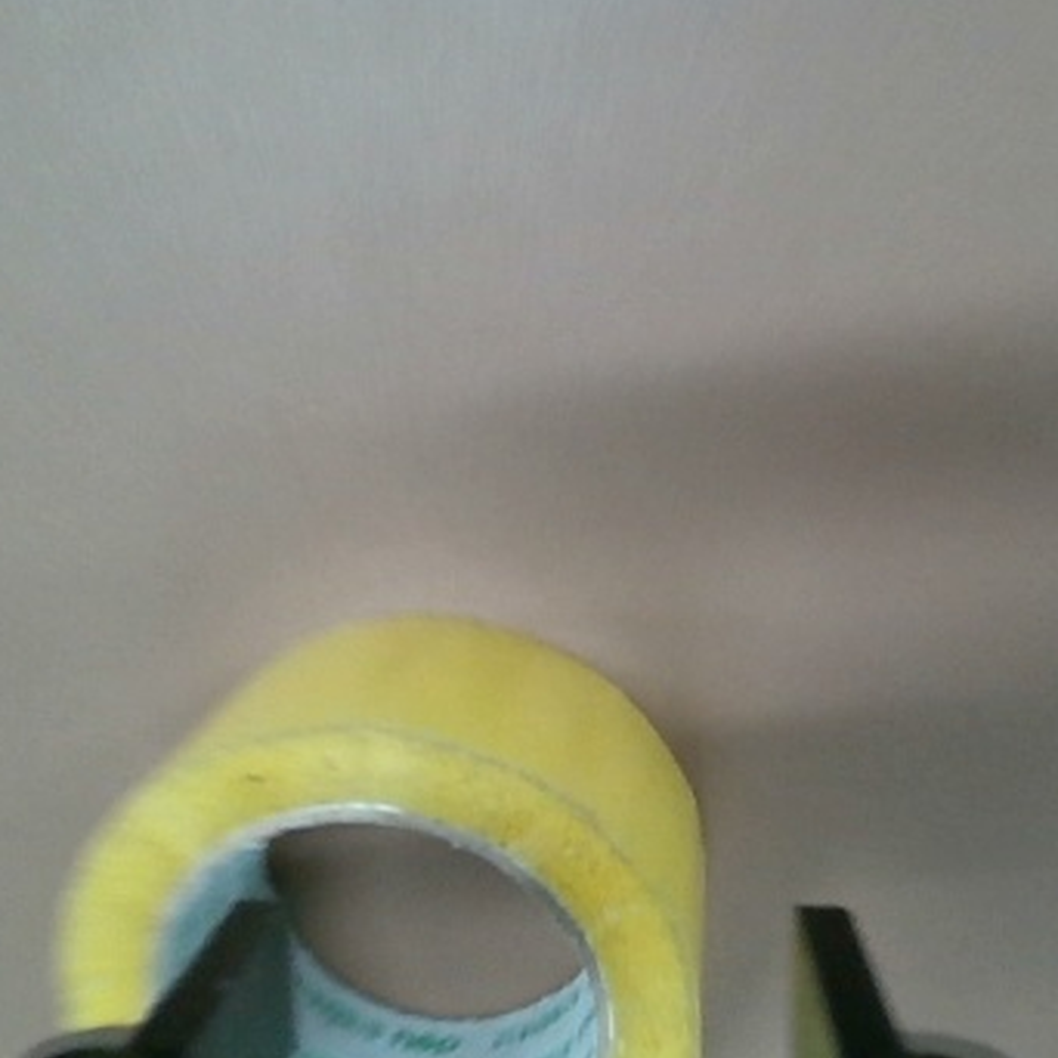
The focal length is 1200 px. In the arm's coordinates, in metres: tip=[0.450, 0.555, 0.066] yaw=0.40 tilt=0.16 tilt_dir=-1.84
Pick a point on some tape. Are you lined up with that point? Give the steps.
Tape: at (533, 753)
Where the gripper would land: (566, 899)
Error right in the image ~ -0.006 m
Error up in the image ~ 0.019 m
Image right, in the arm's axes = (cos(yaw), sin(yaw)) = (cos(0.40), sin(0.40)) = (0.921, 0.389)
Image up, in the arm's axes = (-sin(yaw), cos(yaw)) = (-0.389, 0.921)
Move = error right * image right + error up * image up = -0.006 * (0.921, 0.389) + 0.019 * (-0.389, 0.921) = (-0.013, 0.015) m
Goal = tip + move = (0.450, 0.555) + (-0.013, 0.015) = (0.437, 0.570) m
Length of the move = sqrt((-0.013)**2 + 0.015**2) = 0.01985 m
Lined up (within 0.02 m)? 0.01985 < 0.02, so yes
